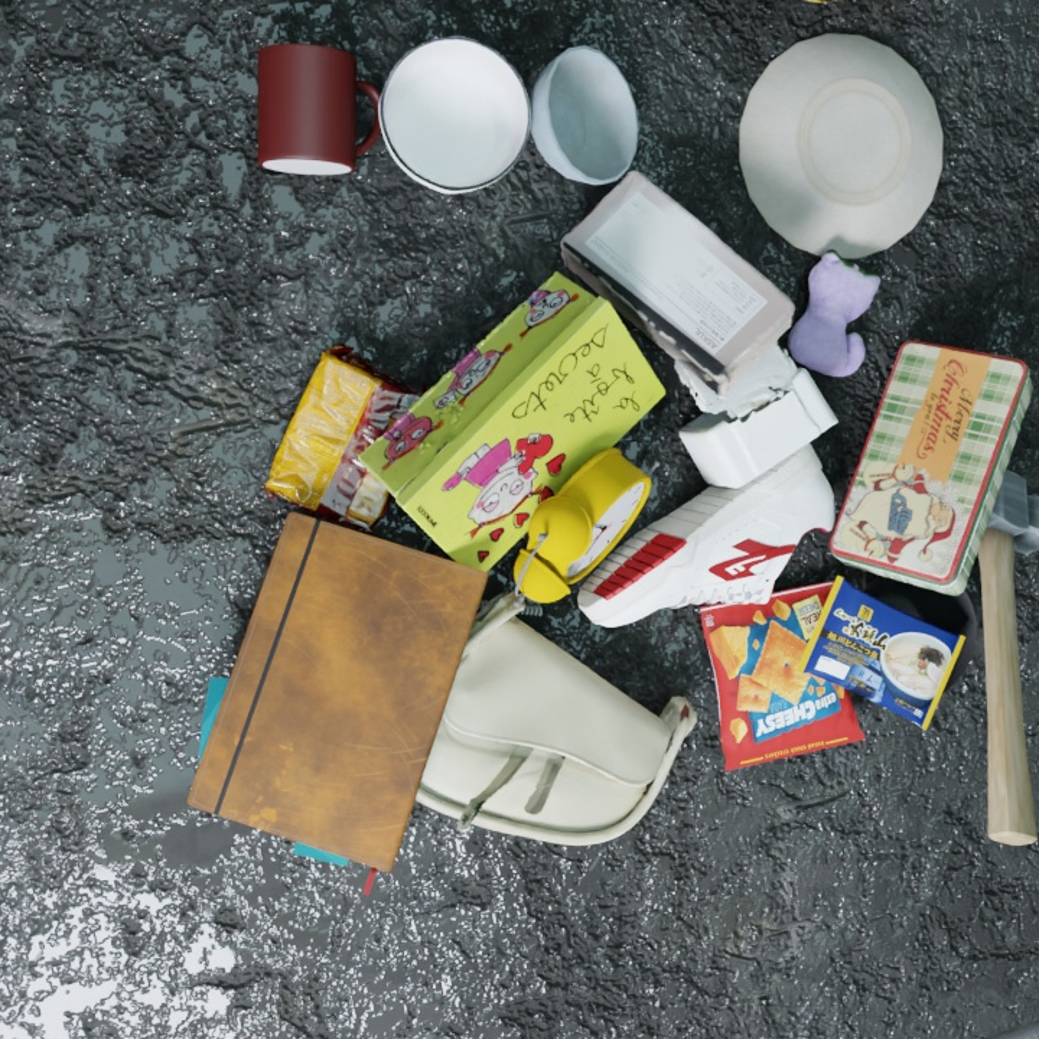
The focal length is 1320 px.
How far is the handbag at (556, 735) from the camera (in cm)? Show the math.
Edges: (450, 686), (661, 792)
Physical span: about 18.9 cm
Span in the image = sqrt((661 - 450)^2 + (792 - 686)^2) = 236 px
Depth = focal length * physical span / span in the image = 1320 * 18.9 / 236 = 105.7 cm
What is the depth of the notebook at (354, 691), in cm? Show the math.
Edges: (388, 541), (289, 841)
Physical span: about 23.9 cm
Span in the image = sqrt((388 - 289)^2 + (841 - 541)^2) = 316 px
Depth = focal length * physical span / span in the image = 1320 * 23.9 / 316 = 99.8 cm
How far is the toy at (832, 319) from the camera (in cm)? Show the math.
Edges: (854, 265), (817, 373)
Physical span: about 9.8 cm
Span in the image = sqrt((854 - 817)^2 + (373 - 265)^2) = 114 px
Depth = focal length * physical span / span in the image = 1320 * 9.8 / 114 = 113.5 cm
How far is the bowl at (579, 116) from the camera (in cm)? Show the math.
Edges: (585, 46), (585, 183)
Physical span: about 11.0 cm
Span in the image = 183 - 46 = 137 px
Depth = focal length * physical span / span in the image = 1320 * 11.0 / 137 = 106.0 cm
